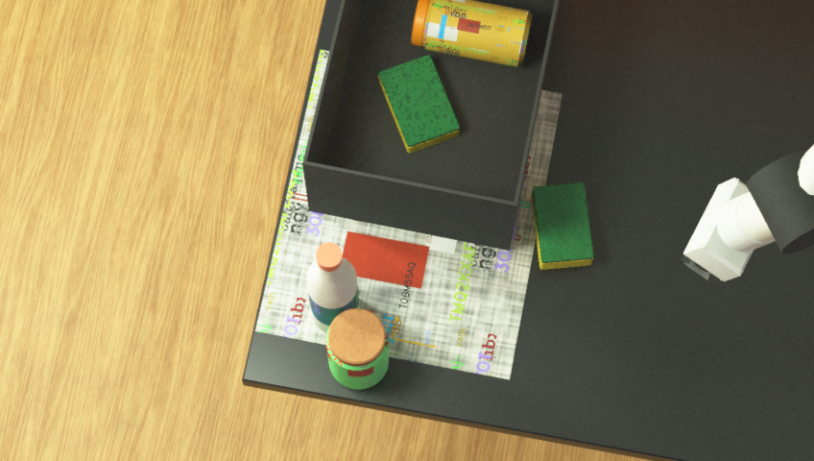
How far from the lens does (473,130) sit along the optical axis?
2.506 metres

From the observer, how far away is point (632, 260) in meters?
2.454

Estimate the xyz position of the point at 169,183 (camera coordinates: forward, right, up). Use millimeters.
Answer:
(3407, -417, 82)

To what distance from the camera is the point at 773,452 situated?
7.792 feet

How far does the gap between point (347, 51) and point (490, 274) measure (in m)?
0.347

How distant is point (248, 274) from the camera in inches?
132.04

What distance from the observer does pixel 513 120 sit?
8.236ft

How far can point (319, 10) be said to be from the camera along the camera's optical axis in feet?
11.532

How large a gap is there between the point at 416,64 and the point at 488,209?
0.892 feet

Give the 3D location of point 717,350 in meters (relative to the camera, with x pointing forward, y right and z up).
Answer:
(2.417, 0.386, -0.149)

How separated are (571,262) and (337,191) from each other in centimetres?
30.8

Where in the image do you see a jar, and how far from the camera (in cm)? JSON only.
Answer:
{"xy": [357, 349], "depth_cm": 229.2}

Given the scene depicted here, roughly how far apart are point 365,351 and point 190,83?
1.290 m

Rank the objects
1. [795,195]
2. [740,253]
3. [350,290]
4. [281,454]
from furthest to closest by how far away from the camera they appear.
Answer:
[281,454] → [350,290] → [740,253] → [795,195]

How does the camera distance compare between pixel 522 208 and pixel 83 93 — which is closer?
pixel 522 208

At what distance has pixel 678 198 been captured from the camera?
2.481m

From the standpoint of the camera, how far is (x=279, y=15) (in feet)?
11.520
